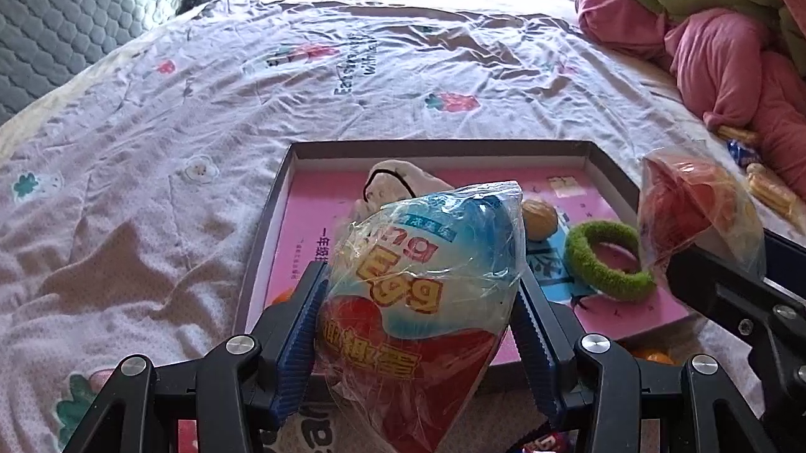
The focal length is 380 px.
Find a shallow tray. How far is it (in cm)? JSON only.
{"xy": [279, 204], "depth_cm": 28.7}
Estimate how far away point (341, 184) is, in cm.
33.3
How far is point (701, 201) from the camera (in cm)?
10.3
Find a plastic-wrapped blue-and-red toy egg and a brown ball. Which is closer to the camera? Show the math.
Plastic-wrapped blue-and-red toy egg: at (421, 303), depth ≈ 8.1 cm
Brown ball: at (539, 218), depth ≈ 27.4 cm
Depths: 8.1 < 27.4
Answer: plastic-wrapped blue-and-red toy egg
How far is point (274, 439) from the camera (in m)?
0.15
